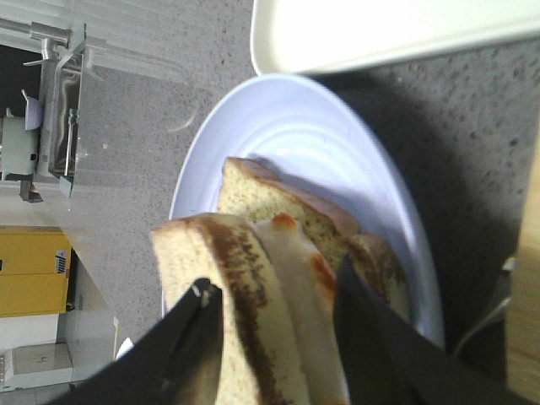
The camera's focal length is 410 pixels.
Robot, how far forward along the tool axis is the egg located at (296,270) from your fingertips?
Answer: ~0.036 m
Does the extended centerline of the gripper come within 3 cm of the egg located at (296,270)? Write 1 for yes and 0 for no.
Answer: 1
